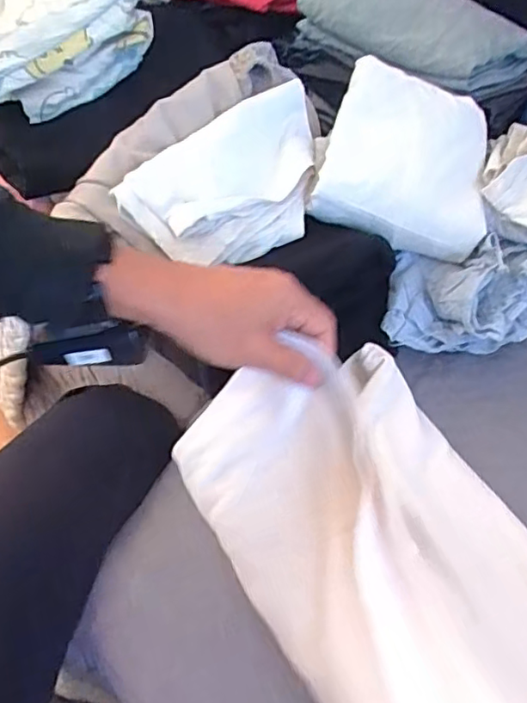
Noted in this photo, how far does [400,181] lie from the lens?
0.538 metres

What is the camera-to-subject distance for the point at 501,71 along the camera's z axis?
24.15 inches

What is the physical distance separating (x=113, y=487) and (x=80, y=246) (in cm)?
26.2

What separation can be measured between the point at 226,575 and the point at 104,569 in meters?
0.106

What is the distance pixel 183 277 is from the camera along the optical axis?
1.145 ft

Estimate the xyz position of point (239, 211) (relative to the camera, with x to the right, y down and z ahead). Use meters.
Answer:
(-0.021, -0.122, 0.514)

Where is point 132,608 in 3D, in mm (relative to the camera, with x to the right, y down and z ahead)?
(-103, 204, 471)

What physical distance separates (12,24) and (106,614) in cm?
52.8

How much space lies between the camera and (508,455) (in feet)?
1.792

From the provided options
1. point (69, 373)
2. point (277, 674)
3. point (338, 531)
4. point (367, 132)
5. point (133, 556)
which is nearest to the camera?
point (338, 531)

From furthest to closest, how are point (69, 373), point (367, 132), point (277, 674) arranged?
1. point (69, 373)
2. point (367, 132)
3. point (277, 674)

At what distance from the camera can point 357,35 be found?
0.622 meters

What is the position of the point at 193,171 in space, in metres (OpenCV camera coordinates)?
(-0.059, -0.154, 0.508)

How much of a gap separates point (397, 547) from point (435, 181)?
349 millimetres

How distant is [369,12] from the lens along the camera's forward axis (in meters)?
0.619

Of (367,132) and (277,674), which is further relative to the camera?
(367,132)

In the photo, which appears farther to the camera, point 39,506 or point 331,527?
point 39,506

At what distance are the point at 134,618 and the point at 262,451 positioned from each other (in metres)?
0.174

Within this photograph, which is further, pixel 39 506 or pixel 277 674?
pixel 39 506

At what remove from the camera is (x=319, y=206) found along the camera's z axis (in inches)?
21.52

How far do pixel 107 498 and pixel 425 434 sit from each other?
282mm

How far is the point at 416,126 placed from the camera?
21.29 inches

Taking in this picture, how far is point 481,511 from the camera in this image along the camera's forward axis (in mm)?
483
